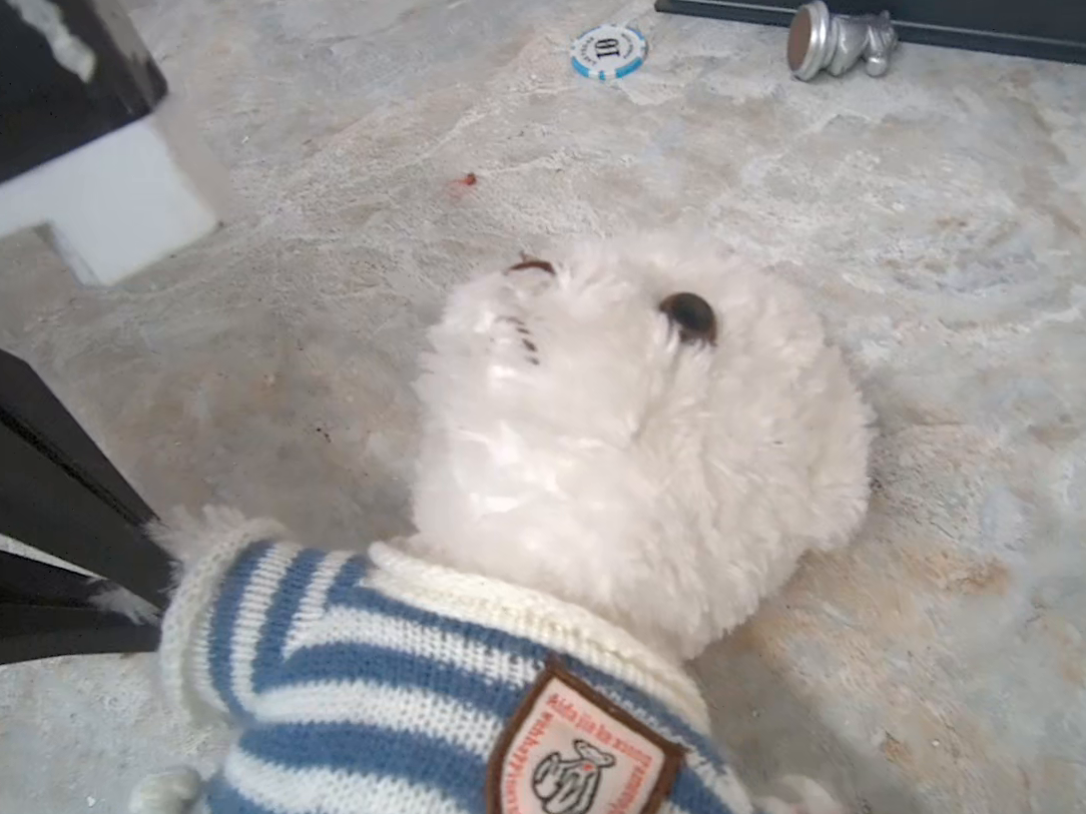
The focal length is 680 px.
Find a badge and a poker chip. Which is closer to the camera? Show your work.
Badge: pixel (579, 785), depth ≈ 12.1 cm
Poker chip: pixel (609, 54), depth ≈ 35.4 cm
Compare the depths: 12.1 < 35.4
Answer: badge
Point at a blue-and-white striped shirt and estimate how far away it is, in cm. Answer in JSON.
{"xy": [392, 742], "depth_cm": 12.9}
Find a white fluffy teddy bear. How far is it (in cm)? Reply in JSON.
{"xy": [642, 420], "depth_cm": 16.6}
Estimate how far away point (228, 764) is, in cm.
14.4
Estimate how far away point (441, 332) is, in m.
0.18
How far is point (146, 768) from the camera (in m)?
0.22
